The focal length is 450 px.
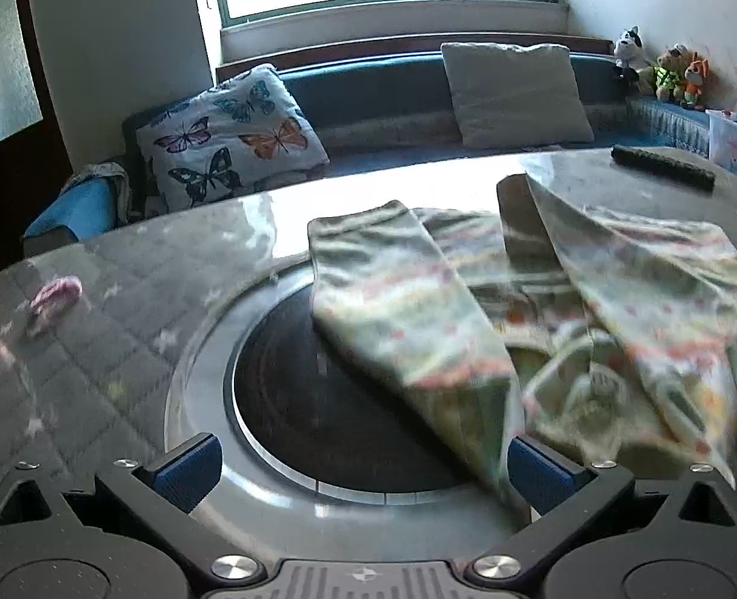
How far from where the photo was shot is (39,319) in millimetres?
390

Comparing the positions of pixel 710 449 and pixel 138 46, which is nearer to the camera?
pixel 710 449

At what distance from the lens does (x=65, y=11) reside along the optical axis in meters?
1.341

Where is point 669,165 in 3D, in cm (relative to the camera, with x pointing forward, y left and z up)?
(50.8, -41.9, 19.5)

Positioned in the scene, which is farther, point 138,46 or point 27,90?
point 27,90

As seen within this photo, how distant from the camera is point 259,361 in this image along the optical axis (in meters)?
0.302

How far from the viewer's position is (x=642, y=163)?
21.15 inches

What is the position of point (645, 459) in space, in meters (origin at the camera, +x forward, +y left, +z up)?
(0.181, -0.137, -0.076)

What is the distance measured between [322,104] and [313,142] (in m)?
0.233

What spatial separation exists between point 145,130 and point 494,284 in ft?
5.380

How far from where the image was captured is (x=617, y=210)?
428 mm

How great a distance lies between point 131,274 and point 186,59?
1657 mm

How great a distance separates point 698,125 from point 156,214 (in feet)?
6.849

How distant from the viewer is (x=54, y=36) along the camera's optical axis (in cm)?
139.0

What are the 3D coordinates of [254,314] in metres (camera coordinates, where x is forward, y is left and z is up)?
(0.346, 0.089, -0.011)

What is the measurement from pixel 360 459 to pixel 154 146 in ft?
5.280

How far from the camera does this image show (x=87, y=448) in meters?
0.242

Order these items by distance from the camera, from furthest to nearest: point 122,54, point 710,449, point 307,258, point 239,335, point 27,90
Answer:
point 27,90 → point 122,54 → point 307,258 → point 239,335 → point 710,449

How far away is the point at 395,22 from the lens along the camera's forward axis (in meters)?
2.182

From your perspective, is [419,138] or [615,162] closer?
[615,162]

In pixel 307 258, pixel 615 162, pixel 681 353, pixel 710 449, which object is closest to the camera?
pixel 710 449

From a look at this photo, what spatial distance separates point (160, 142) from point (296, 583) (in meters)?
1.714

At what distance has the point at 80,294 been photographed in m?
0.410
